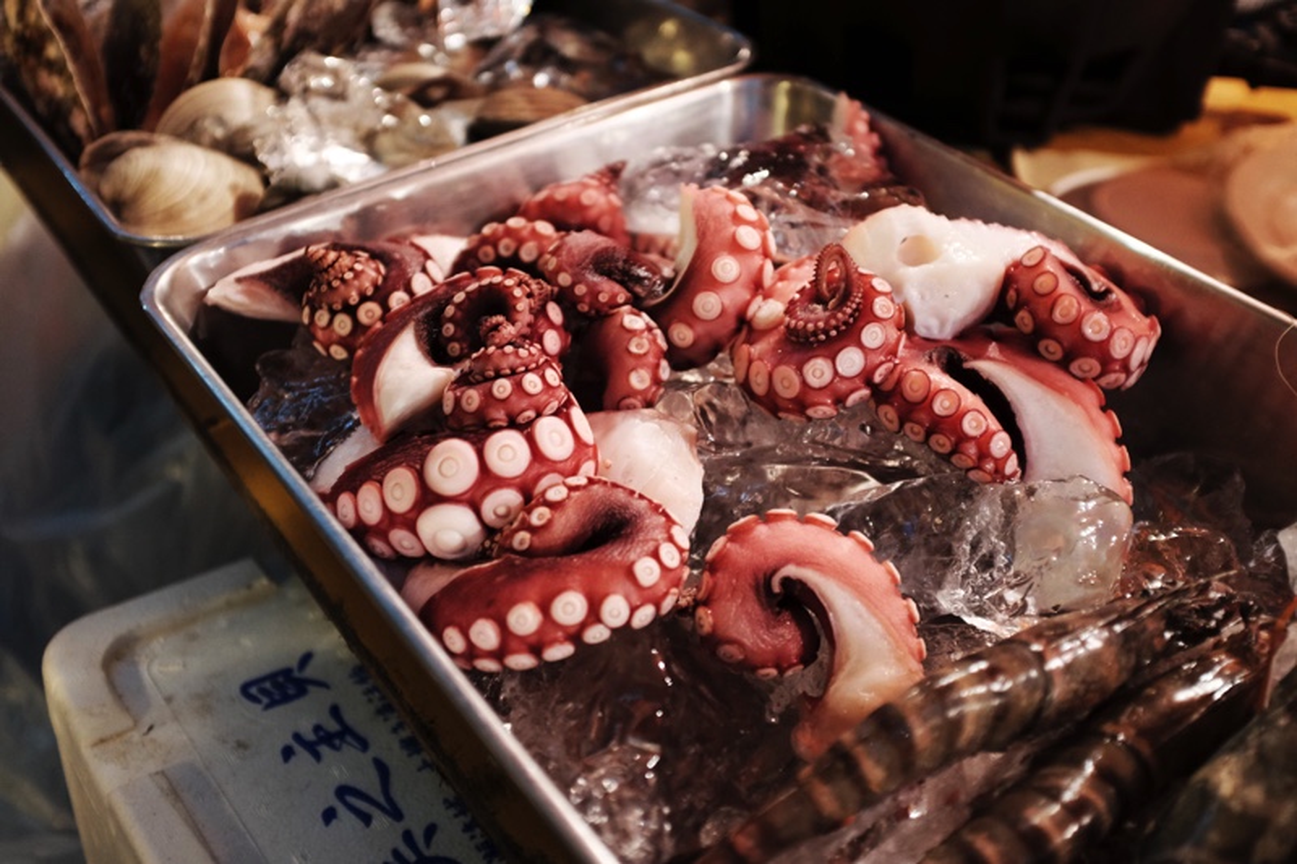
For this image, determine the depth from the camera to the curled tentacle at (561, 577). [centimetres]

Approximately 44.2 centimeters.

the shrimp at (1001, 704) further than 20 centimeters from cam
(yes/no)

yes

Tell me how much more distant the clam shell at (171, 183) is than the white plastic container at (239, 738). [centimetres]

by 9.8 centimeters

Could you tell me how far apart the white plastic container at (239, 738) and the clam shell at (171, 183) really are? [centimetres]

Roughly 25.5 centimeters.

